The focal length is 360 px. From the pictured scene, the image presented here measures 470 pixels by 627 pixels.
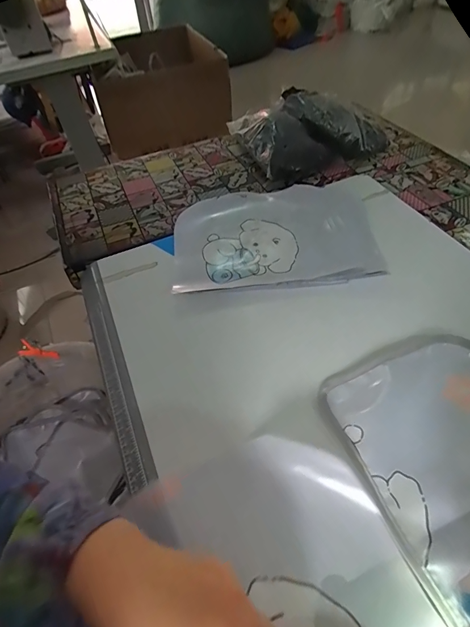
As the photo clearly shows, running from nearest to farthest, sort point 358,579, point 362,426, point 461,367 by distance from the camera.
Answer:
point 358,579
point 362,426
point 461,367

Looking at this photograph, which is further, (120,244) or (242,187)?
(242,187)

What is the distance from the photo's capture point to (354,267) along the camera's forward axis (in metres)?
0.497

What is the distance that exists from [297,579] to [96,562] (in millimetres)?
166

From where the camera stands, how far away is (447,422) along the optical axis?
1.196 feet

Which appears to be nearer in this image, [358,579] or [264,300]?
[358,579]

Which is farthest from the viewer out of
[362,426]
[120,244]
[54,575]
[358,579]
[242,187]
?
[242,187]

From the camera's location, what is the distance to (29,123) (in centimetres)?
205.9

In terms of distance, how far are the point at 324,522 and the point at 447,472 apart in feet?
0.421

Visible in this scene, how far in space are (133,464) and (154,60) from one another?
2.496 metres

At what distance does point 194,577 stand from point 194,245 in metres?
0.429

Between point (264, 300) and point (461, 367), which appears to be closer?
point (461, 367)

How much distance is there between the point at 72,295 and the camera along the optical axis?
1.583 metres

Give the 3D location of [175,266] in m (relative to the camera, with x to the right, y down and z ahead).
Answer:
(-0.088, -0.069, 0.534)

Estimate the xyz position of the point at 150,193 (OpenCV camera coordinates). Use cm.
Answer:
(-15.7, -22.3, 67.9)

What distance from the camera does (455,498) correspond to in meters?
0.326

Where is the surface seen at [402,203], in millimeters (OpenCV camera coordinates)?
(272, -179, 594)

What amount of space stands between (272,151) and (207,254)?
260 millimetres

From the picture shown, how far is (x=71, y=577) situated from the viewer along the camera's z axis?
225 millimetres

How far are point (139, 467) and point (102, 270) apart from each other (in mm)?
309

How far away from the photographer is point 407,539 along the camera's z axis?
12.03 inches

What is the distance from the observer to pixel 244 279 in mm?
510

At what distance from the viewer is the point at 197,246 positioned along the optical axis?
1.844 ft
